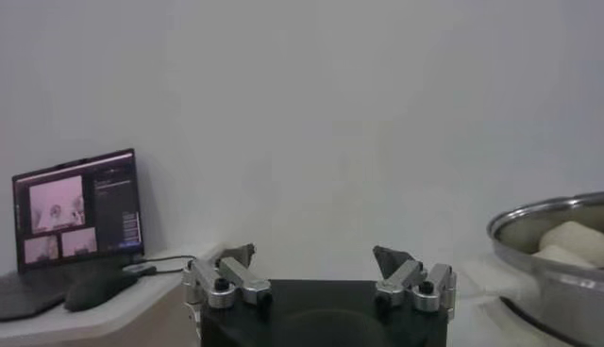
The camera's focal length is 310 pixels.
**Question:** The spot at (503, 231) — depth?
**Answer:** I'd say 16.6 in.

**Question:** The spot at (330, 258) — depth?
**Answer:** I'd say 26.7 in.

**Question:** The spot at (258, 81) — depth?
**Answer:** I'd say 26.8 in.

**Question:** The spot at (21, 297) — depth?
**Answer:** I'd say 20.8 in.

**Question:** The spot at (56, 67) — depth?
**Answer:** I'd say 30.0 in.

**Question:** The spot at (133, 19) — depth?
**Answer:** I'd say 28.4 in.

